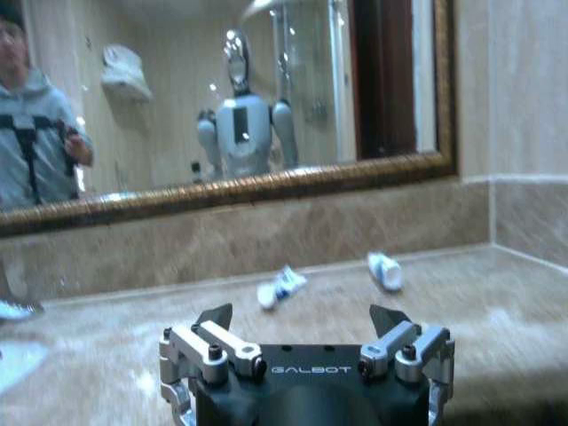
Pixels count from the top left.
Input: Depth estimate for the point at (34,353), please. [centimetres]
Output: 47.6 centimetres
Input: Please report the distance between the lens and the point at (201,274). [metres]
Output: 0.690 metres
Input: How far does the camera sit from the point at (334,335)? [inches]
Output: 16.3 inches
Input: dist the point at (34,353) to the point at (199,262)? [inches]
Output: 12.3 inches
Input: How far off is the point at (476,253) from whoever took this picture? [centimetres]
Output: 64.7 centimetres
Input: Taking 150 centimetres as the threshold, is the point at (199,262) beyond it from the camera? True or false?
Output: false
